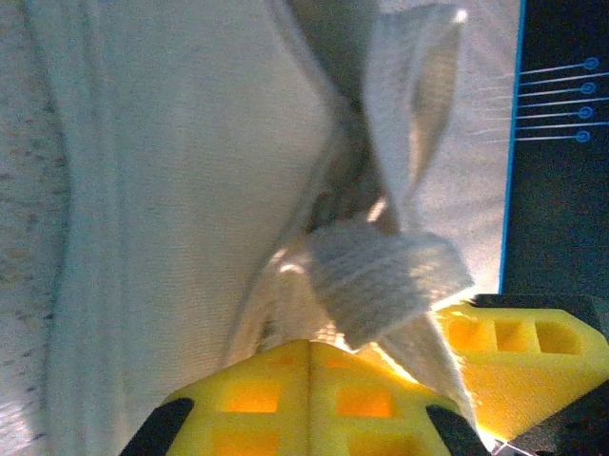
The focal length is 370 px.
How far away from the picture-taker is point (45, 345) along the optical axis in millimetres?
110

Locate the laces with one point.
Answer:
(381, 276)

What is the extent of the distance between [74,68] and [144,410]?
0.389ft

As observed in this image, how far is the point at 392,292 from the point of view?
0.238 ft

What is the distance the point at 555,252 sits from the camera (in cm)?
62.5

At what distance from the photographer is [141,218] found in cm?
12.7

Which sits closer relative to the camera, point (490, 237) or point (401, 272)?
point (401, 272)

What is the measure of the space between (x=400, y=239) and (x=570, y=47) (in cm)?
71.8

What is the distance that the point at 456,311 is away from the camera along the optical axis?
117 mm

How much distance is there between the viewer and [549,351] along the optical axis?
4.32 inches

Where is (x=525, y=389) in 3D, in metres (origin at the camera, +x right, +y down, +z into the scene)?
(0.064, 0.047, 0.106)

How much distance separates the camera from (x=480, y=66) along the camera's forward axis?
42.6 centimetres

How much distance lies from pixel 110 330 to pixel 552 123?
71.7cm

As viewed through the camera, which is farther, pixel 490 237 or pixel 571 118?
pixel 571 118

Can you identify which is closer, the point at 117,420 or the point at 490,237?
the point at 117,420

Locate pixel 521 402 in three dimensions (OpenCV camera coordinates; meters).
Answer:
(0.066, 0.053, 0.111)

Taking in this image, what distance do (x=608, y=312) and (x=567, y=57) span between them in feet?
2.169

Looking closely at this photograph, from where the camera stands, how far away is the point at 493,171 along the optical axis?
0.520 m
